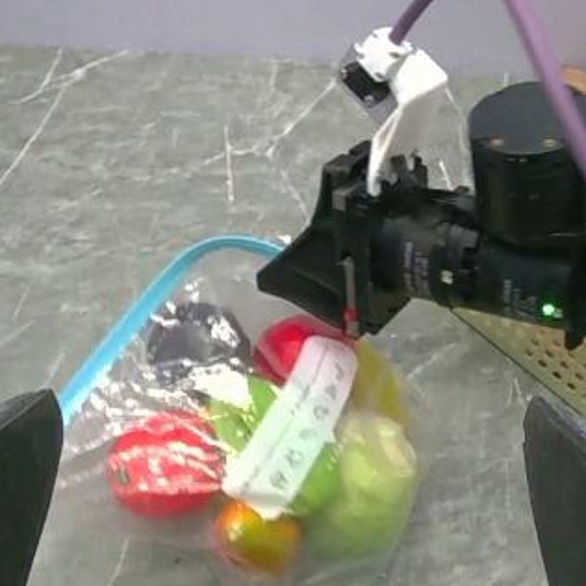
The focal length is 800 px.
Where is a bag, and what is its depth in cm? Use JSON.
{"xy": [242, 458], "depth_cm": 45.1}
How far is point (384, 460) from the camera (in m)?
0.500
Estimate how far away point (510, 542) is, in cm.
59.7
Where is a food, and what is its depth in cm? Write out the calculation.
Location: (165, 458)
Endpoints: (110, 478), (222, 450)
Apparent size = √((222 - 110)² + (478 - 450)²) = 115 px
True size ≈ 6.9 cm
Depth = focal length × true size / apparent size = 800 × 6.9 / 115 = 48.0 cm
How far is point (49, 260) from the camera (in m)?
0.675
